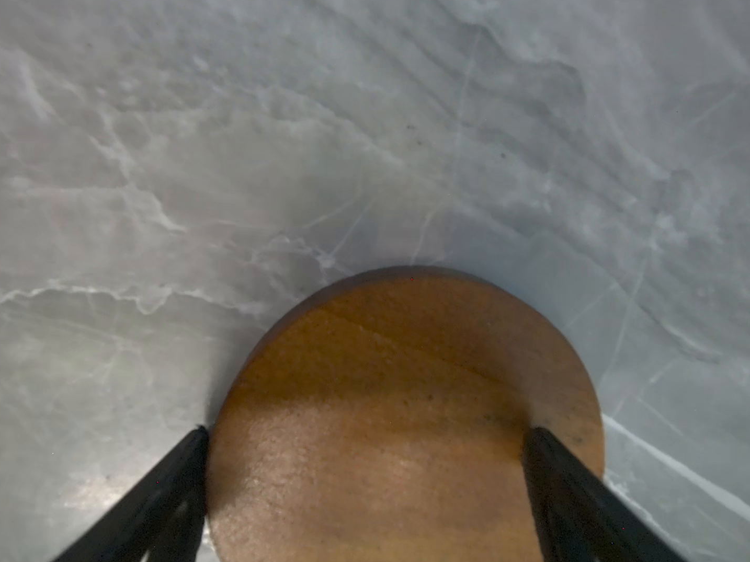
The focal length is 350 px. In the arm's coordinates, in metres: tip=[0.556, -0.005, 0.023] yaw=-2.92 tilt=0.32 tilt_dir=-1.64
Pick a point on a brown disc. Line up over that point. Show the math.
Brown disc: pixel (400, 377)
Where the gripper would land: (370, 447)
Offset right in the picture: about 0.008 m
Offset up in the picture: about 0.020 m
Picture right, in the arm's axes = (cos(yaw), sin(yaw)) = (cos(-2.92), sin(-2.92)) = (-0.976, -0.220)
Picture up, in the arm's axes = (-sin(yaw), cos(yaw)) = (0.220, -0.976)
Move = offset right * picture right + offset up * picture up = 0.008 * (-0.976, -0.220) + 0.020 * (0.220, -0.976) = (-0.003, -0.021) m
New position = tip + move = (0.556, -0.005) + (-0.003, -0.021) = (0.553, -0.026) m
Length of the move = sqrt((-0.003)^2 + (-0.021)^2) = 0.021 m
Already lined up (within 0.02 m)? 0.021 >= 0.02, so no
